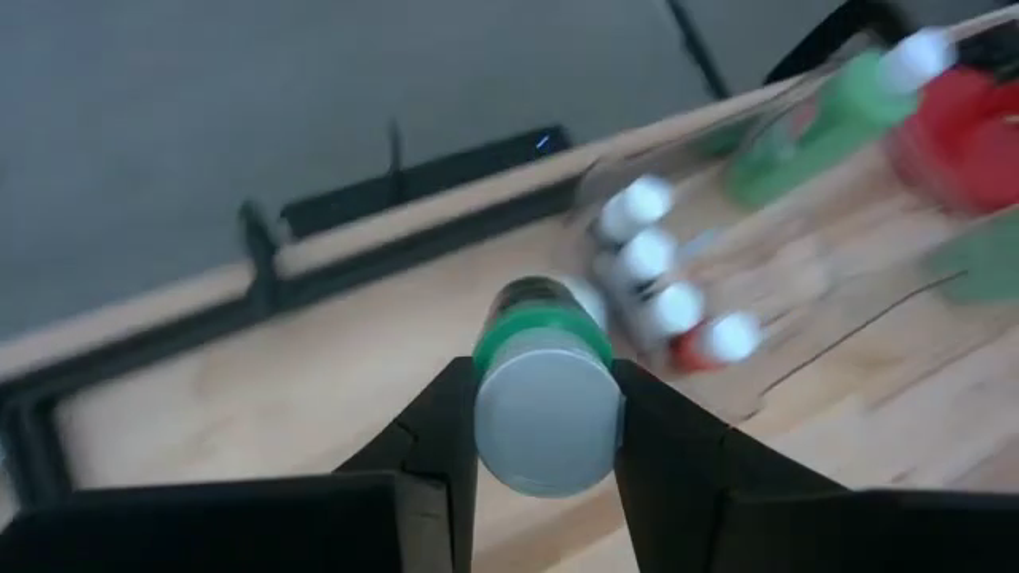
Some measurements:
The green bottle @ x=865, y=101 has a width of 45 mm.
